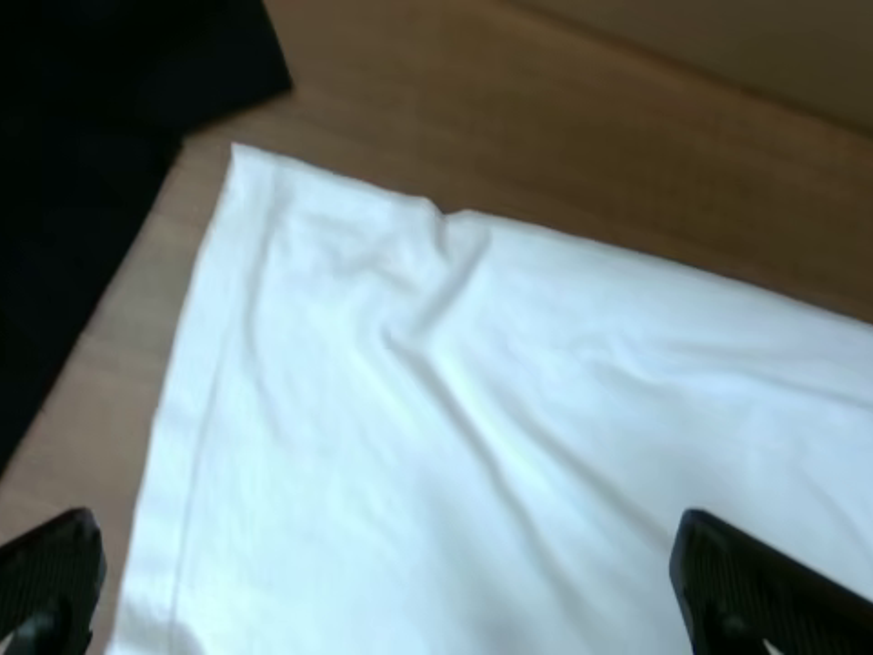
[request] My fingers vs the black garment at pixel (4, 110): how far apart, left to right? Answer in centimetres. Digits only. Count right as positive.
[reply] -19.4
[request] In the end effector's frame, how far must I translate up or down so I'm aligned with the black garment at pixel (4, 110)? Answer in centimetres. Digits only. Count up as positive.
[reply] 4.2
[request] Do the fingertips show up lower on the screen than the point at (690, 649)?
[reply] no
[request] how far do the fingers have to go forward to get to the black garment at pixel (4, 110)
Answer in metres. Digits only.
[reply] 0.241
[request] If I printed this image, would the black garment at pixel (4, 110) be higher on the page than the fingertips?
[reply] yes
